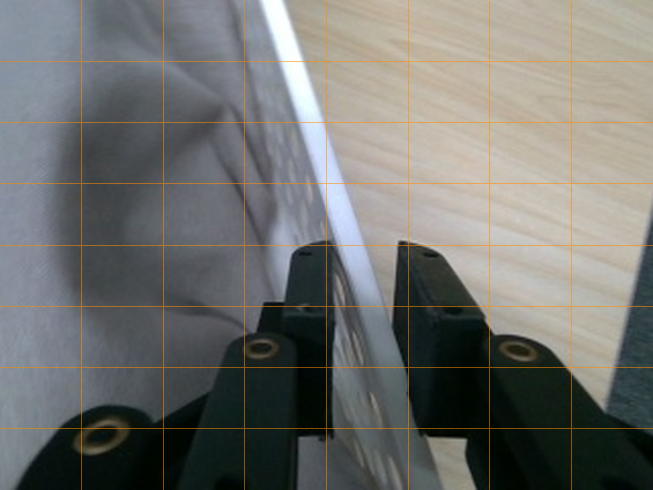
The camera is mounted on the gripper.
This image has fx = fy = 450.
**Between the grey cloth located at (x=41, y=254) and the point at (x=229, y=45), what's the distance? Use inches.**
4.7 in

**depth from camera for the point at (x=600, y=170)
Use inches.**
7.6 in

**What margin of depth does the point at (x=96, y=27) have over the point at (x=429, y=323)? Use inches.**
4.9 in

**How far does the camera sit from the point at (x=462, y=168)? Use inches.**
7.5 in

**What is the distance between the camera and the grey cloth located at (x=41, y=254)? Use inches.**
6.5 in

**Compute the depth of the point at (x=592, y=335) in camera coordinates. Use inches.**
6.7 in

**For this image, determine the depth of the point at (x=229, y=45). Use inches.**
7.9 in

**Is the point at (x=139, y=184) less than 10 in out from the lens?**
Yes

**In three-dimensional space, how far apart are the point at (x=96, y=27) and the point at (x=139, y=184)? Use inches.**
3.2 in

